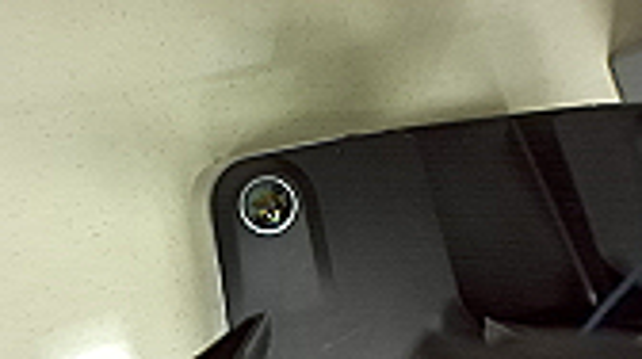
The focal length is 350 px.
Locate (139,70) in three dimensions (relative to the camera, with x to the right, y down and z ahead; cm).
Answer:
(-30.8, -18.6, 58.9)

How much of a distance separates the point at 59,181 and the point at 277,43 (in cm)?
43.1

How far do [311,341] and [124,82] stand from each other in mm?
522

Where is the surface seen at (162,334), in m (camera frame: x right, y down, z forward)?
(-0.249, 0.243, 0.544)

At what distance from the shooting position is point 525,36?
0.798m

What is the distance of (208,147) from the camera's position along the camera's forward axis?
59.7 cm

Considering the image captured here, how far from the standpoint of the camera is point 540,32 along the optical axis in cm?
80.9

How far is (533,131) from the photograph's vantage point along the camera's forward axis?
1.465 ft

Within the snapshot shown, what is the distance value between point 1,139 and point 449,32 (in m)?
0.836

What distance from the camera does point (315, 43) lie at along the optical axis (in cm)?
67.0

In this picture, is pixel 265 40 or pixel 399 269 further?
pixel 265 40

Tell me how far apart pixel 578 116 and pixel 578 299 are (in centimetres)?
22.4

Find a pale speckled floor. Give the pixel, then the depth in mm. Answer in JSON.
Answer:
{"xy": [116, 143], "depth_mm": 567}

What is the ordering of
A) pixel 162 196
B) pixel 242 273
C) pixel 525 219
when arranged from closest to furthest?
pixel 242 273, pixel 525 219, pixel 162 196

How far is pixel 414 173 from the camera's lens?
1.190 ft

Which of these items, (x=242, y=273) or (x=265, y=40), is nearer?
(x=242, y=273)

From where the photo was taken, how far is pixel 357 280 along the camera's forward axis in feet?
1.079

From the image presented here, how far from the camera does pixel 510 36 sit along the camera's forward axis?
786mm
